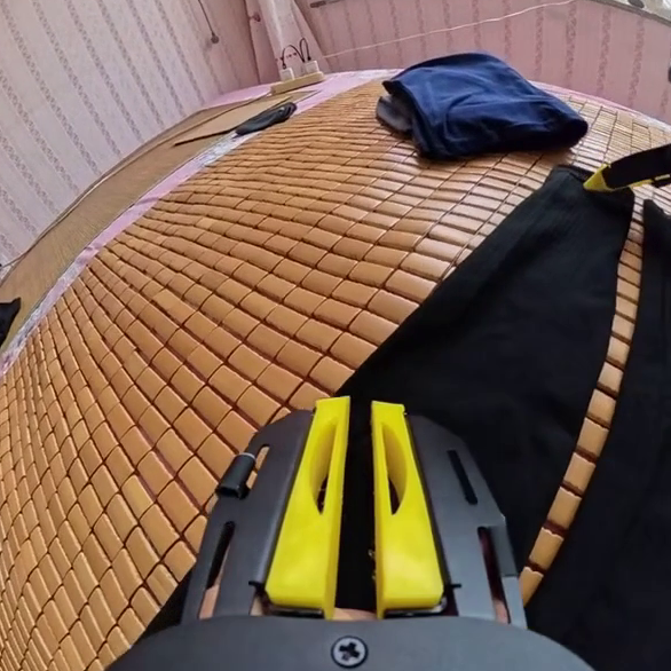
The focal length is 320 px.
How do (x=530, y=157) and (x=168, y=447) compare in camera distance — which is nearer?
(x=168, y=447)

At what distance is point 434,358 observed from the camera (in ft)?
0.88

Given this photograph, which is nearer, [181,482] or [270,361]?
[181,482]

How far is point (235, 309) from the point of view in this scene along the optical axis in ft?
1.33

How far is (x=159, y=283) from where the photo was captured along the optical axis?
507mm

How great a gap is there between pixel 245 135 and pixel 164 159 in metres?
0.47

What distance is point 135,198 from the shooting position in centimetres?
92.6

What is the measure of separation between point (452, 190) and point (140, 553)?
60.4cm

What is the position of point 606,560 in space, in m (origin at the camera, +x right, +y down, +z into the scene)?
(0.185, 0.144, 0.132)

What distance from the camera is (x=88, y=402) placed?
15.33 inches

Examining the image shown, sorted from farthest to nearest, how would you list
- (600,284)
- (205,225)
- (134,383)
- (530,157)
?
(205,225)
(530,157)
(134,383)
(600,284)

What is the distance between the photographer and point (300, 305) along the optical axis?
1.239 feet

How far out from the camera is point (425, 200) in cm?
44.5

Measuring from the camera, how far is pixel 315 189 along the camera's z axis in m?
0.55

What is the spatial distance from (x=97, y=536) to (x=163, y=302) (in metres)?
0.34

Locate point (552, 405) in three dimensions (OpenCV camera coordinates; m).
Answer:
(0.174, 0.050, 0.218)

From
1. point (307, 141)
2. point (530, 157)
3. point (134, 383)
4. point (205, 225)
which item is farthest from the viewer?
point (307, 141)

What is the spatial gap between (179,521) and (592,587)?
347 mm

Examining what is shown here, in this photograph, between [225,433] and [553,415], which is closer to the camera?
[553,415]

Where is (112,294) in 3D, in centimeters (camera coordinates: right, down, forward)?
(-42.7, -9.5, 54.7)

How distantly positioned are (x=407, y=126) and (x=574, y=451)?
668 mm

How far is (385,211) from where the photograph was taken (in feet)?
1.47

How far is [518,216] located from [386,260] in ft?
0.59
